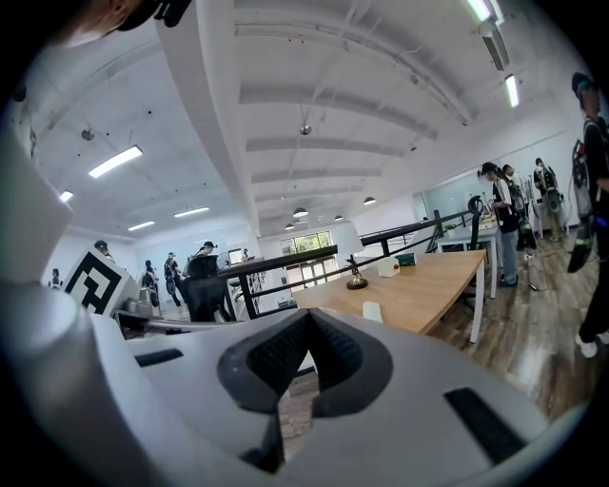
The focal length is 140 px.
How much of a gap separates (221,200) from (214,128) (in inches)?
197.86

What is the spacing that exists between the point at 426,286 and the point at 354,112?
358.1cm

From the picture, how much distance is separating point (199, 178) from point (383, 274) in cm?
530.1

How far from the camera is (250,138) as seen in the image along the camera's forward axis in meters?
2.875

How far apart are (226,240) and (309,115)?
5.487 m

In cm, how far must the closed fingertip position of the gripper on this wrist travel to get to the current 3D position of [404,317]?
48.6

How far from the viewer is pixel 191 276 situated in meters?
0.997

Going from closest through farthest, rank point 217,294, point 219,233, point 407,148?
point 217,294 < point 407,148 < point 219,233

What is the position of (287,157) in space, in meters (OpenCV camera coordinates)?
(-0.589, -2.484, 3.951)

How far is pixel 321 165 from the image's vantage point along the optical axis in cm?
477.5

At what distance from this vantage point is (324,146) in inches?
143.63

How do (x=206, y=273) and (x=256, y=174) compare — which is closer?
(x=206, y=273)

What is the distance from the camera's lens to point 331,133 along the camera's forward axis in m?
3.267

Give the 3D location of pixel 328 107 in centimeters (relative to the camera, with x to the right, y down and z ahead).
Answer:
(43.0, -267.5, 228.5)

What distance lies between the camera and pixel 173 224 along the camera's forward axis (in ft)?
15.979

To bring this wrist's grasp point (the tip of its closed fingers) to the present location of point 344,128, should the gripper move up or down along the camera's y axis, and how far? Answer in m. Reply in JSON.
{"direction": "up", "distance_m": 2.932}

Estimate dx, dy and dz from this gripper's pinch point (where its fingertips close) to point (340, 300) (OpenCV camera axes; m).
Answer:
(0.174, 0.255, 0.588)

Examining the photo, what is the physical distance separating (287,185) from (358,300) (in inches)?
210.97

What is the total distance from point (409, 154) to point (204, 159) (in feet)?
21.886

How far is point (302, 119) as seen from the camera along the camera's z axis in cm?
263.0

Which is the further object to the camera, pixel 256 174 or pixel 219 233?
pixel 219 233

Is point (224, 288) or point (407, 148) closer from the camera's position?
point (224, 288)

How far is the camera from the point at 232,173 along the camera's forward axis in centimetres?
169.3

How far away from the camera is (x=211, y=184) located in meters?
4.211

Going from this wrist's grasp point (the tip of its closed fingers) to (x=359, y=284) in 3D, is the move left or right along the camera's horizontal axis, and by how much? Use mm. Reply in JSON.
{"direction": "right", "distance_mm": 311}

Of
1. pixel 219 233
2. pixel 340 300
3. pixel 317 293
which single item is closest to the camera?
pixel 340 300

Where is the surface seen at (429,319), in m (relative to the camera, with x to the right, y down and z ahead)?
(0.379, 0.246, 0.332)
